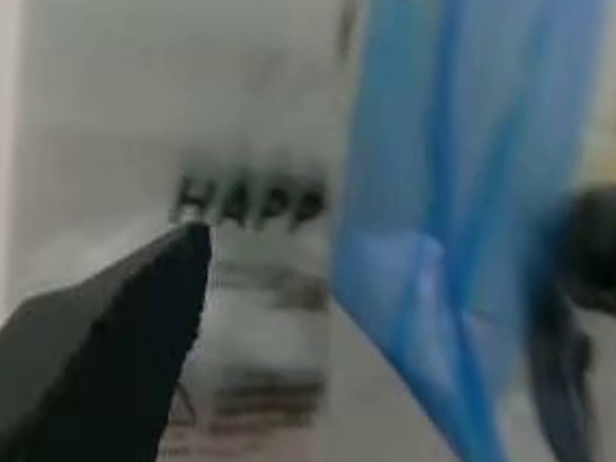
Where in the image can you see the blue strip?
[459,188]

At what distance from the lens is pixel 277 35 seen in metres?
0.25

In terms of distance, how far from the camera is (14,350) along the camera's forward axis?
9.4 cm

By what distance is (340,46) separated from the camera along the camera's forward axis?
260 millimetres

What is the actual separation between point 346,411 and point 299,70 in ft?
0.37

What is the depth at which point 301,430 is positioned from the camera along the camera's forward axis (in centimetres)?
30.3

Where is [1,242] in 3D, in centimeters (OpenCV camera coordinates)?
(-11.4, 0.4, 28.7)

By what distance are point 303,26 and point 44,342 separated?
0.577 feet

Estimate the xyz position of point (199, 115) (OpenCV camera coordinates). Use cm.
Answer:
(-3.6, -3.0, 25.6)

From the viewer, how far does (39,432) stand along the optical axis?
0.08 meters

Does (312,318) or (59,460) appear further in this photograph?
(312,318)

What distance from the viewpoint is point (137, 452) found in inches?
4.14

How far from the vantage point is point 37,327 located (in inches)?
3.85

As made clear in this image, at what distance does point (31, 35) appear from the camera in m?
0.23

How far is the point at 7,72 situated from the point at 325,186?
0.376 feet

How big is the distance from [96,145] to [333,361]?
11.3 centimetres
